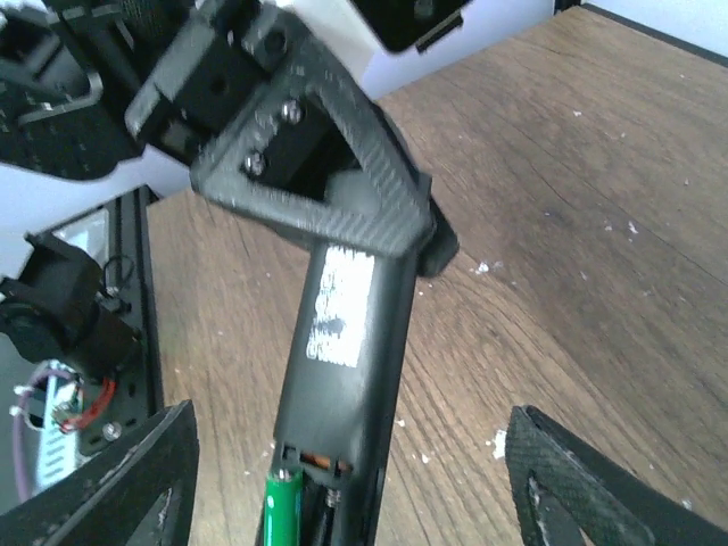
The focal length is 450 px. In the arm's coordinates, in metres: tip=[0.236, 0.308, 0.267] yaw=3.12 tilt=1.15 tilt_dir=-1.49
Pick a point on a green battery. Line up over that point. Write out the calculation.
Green battery: pixel (284, 486)
Going straight down, the gripper lands at: (397, 478)
Gap right in the image: about -0.029 m
Gap up in the image: about -0.003 m
Image right, in the arm's axes = (cos(yaw), sin(yaw)) = (cos(3.12), sin(3.12)) = (-1.000, 0.022)
Image up, in the arm's axes = (-sin(yaw), cos(yaw)) = (-0.022, -1.000)
Move = gap right * image right + gap up * image up = -0.029 * (-1.000, 0.022) + (-0.003) * (-0.022, -1.000) = (0.029, 0.002) m
Target = tip + move = (0.236, 0.308) + (0.029, 0.002) = (0.265, 0.310) m
Length of the move = sqrt(0.029^2 + 0.002^2) = 0.029 m
Lined up before the move (within 0.02 m)? 0.029 >= 0.02, so no
